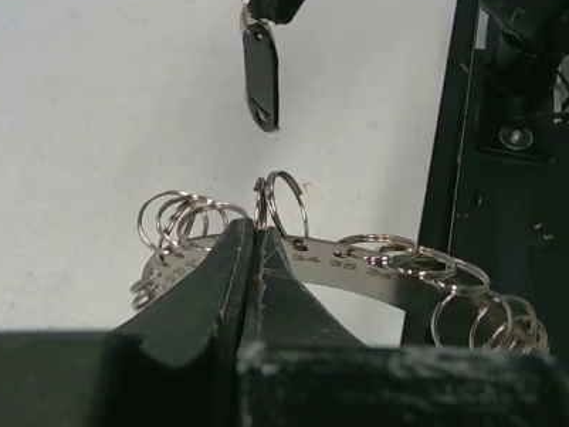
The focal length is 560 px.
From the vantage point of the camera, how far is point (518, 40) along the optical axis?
1.616 ft

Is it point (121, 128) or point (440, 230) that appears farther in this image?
point (121, 128)

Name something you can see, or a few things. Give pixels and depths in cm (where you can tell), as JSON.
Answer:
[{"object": "key", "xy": [261, 81], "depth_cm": 22.2}, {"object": "keyring", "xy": [385, 260]}]

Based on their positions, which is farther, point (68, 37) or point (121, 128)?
point (68, 37)

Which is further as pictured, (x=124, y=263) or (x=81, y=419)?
(x=124, y=263)

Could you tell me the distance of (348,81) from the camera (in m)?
0.58

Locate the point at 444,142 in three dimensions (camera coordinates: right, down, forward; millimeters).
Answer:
(155, -69, 539)

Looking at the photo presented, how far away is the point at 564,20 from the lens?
1.478ft

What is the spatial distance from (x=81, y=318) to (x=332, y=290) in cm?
20.7

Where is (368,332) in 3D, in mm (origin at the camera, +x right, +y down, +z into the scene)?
(65, 92, 442)

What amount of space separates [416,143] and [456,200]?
7.0 centimetres

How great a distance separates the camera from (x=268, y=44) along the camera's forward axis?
0.21 m

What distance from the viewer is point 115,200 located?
1.703ft

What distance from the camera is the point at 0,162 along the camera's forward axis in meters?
0.55

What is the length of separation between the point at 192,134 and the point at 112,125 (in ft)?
0.28

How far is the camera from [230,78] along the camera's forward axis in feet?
1.95

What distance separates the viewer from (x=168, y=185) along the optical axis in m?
0.53

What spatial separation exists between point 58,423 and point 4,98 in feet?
2.15
